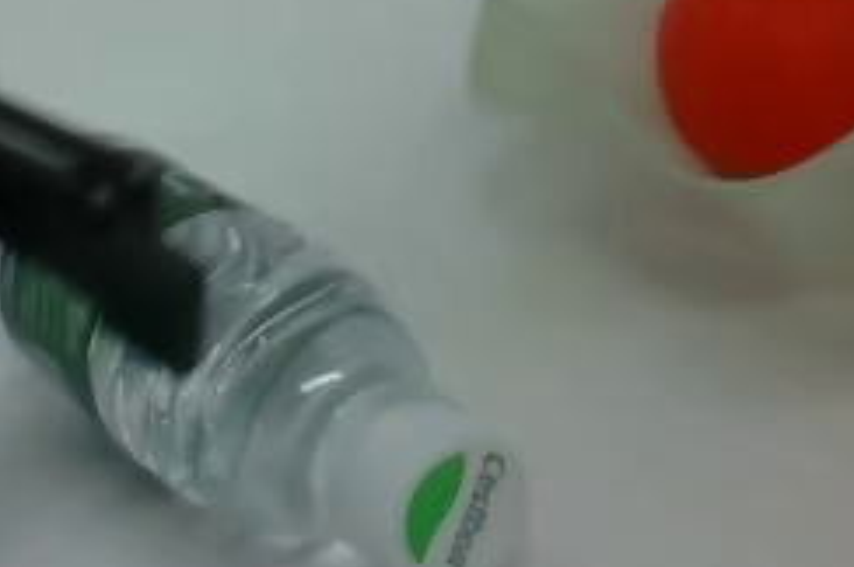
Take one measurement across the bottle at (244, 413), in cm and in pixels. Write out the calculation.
True span ~ 5.8 cm
Edges: (183, 496), (353, 269)
Span in the image = sqrt((353 - 183)**2 + (496 - 269)**2) = 284 px
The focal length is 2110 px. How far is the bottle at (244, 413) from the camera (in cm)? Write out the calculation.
Depth = focal length * true span / span in the image = 2110 * 5.8 / 284 = 43.1 cm
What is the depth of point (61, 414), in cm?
51.3
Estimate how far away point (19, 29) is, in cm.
77.4
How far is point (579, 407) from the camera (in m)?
0.451
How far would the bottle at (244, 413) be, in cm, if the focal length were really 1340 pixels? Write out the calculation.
Depth = focal length * true span / span in the image = 1340 * 5.8 / 284 = 27.4 cm
